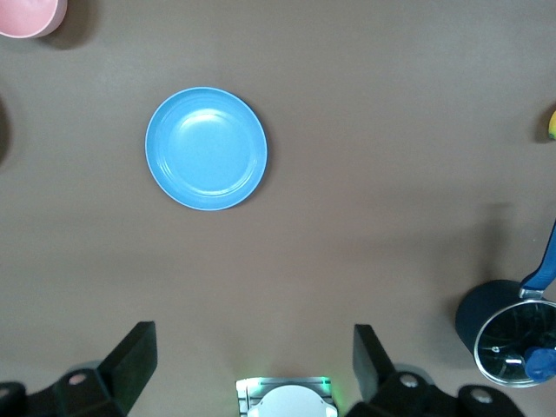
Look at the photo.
Question: Before I pick it up, is the blue plate at (206, 147) wider than 0.09 m? Write 1 for yes and 0 for no.
Answer: 1

